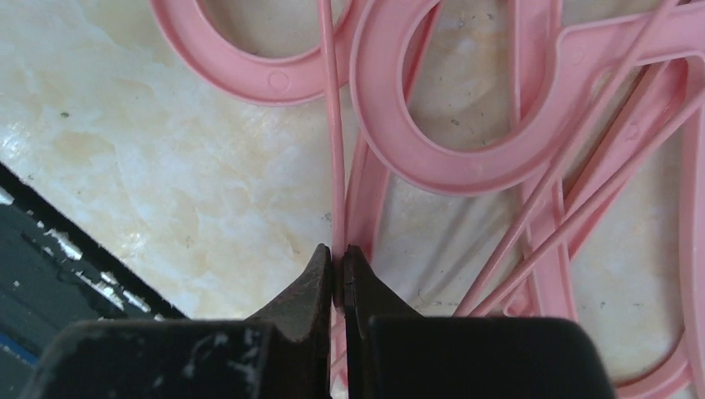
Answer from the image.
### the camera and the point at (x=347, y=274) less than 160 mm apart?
Yes.

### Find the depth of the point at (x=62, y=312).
167 mm.

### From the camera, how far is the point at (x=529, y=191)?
146 mm.

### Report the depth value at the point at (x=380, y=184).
145 mm.

